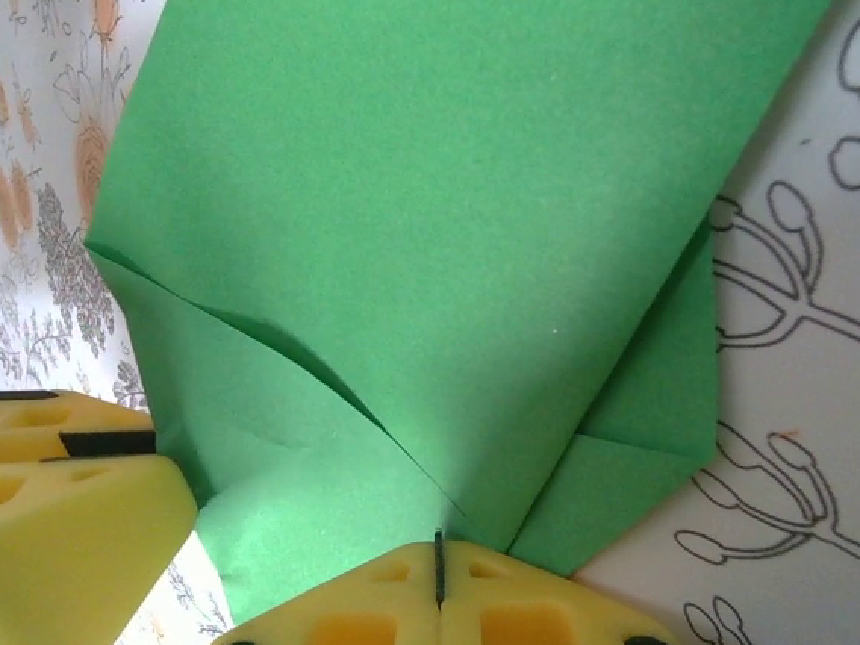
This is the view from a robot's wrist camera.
**Need the vertical delta between the gripper's pointing axis and the green paper near column 400, row 211 in end-effector coordinates. Answer in a sentence.**
Shift 2.2 inches up to line up.

**How much do the fingers need to go left or right to get in line with the green paper near column 400, row 211? Tell me briefly.**
About 0.2 inches to the left.

**If we only count the gripper's forward direction, how far is the green paper near column 400, row 211 from the fingertips? Tell me briefly.**
Around 0.4 inches to go.

